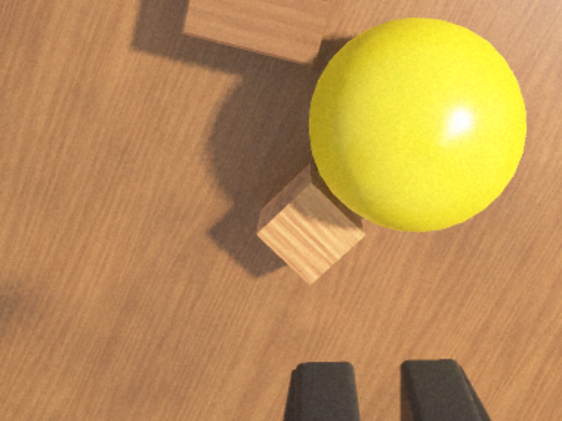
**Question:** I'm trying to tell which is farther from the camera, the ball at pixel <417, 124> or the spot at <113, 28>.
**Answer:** the spot at <113, 28>

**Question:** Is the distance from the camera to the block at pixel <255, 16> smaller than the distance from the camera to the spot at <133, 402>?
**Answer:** yes

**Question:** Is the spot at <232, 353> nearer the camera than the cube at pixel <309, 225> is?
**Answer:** no

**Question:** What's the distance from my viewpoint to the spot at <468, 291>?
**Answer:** 11.2 inches

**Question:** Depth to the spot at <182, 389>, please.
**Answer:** 11.9 inches

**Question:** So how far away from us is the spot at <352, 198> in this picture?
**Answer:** 8.4 inches

